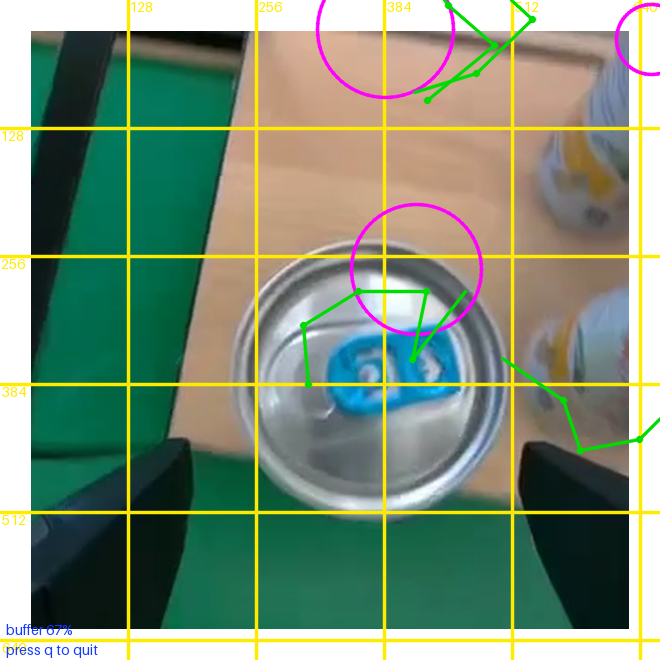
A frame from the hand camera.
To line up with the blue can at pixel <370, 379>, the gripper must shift right.
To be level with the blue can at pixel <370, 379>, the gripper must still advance 89 mm.
